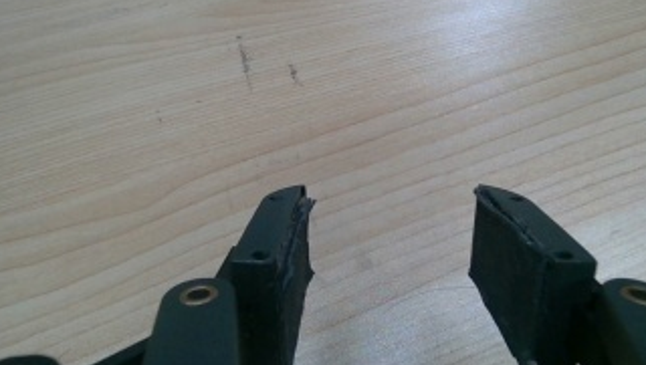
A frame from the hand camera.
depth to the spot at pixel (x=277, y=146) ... 7.2 inches
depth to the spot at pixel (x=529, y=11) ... 8.5 inches
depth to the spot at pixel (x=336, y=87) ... 7.8 inches
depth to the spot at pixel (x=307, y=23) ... 9.0 inches
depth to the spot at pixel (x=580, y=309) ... 2.8 inches
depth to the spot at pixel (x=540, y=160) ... 6.5 inches
